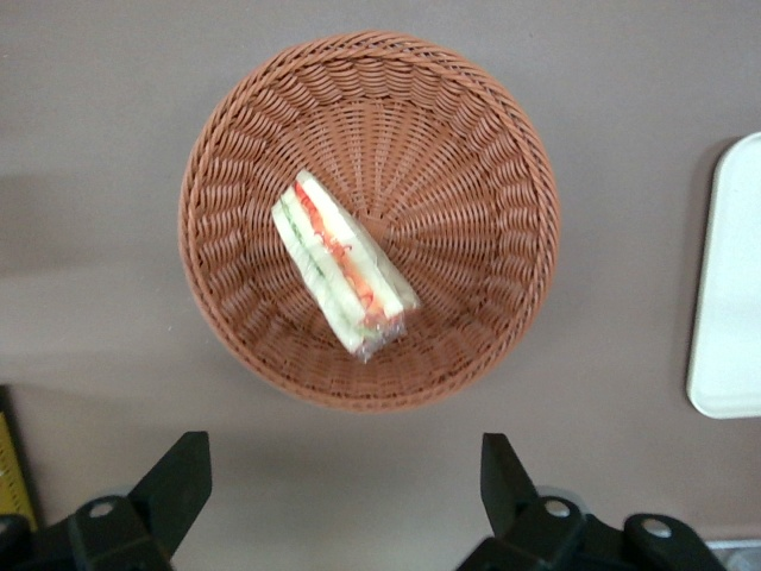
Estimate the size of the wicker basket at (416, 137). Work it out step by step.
Physical size ≈ 29.1 cm
Edge pixels: (369, 32), (369, 411)
Size in pixels = 411 - 32 = 379 px
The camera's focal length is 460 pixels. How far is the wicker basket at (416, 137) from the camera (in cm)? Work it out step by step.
Depth = focal length · physical size / size in pixels = 460 · 29.1 / 379 = 35.3 cm
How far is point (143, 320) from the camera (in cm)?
43.1
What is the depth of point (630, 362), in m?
0.443
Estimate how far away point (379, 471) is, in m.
0.477
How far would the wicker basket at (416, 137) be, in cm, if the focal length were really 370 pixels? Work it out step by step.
Depth = focal length · physical size / size in pixels = 370 · 29.1 / 379 = 28.4 cm
